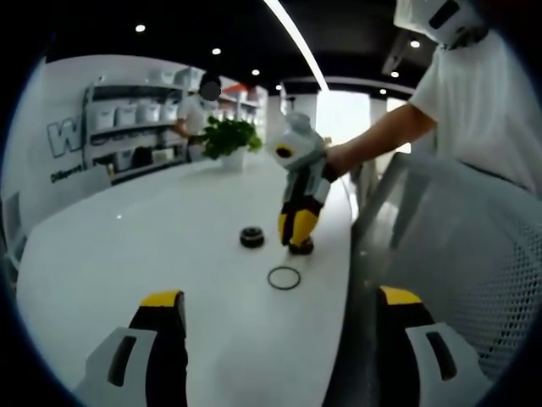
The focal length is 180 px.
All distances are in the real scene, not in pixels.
The spot at pixel (360, 231) from the spot at pixel (324, 308), distance?
=> ~8.4 inches.
Give me the range from the camera to the spot at pixel (273, 180).
=> ~28.9 inches.
Say the depth of the spot at pixel (398, 83).
=> ~112.5 inches.
